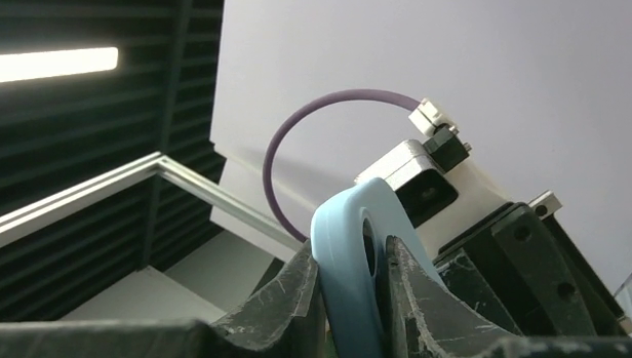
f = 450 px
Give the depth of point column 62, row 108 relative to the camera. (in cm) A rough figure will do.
228cm

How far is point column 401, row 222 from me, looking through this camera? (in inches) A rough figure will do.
7in

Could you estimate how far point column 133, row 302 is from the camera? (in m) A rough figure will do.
3.21m

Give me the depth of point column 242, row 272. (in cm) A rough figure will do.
372cm

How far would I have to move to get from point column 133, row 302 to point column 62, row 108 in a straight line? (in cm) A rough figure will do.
152cm

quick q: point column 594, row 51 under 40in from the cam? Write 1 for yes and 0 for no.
1

